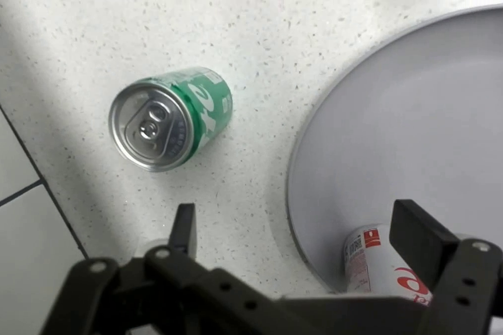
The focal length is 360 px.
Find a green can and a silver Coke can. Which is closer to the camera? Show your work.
Green can: pixel (173, 119), depth ≈ 21.0 cm
Silver Coke can: pixel (382, 266), depth ≈ 25.4 cm
Depths: 21.0 < 25.4
Closer: green can
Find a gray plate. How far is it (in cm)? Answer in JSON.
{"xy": [417, 124], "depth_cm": 27.3}
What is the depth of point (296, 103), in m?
0.292
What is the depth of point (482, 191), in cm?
27.8
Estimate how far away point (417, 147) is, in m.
0.278
